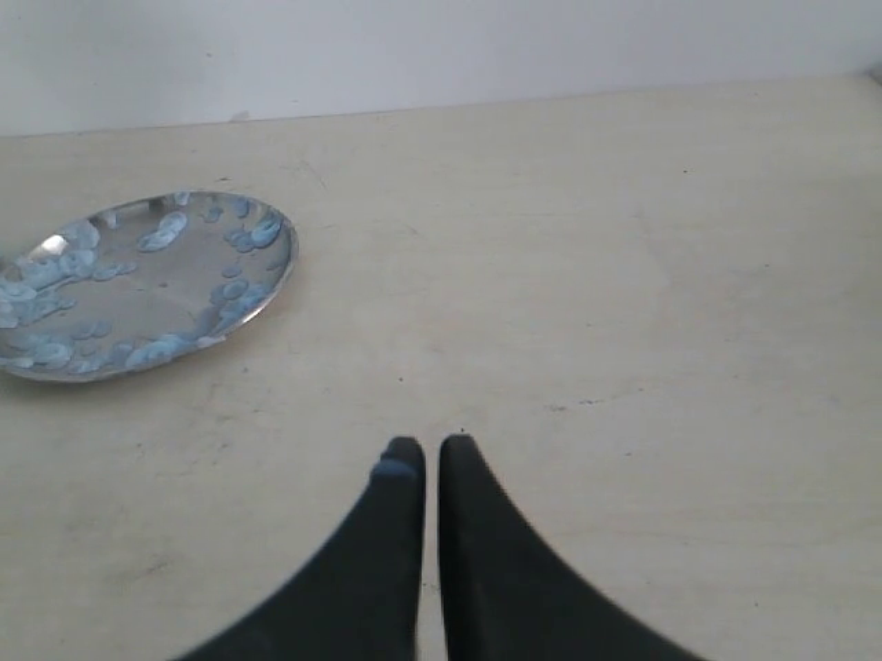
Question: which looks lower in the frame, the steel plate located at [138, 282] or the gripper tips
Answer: the gripper tips

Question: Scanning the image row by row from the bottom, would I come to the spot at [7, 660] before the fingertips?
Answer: yes

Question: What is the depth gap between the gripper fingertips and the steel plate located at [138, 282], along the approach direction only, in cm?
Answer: 34.6

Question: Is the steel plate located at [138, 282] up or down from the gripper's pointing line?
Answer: down

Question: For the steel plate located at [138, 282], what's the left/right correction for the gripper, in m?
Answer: 0.202 left

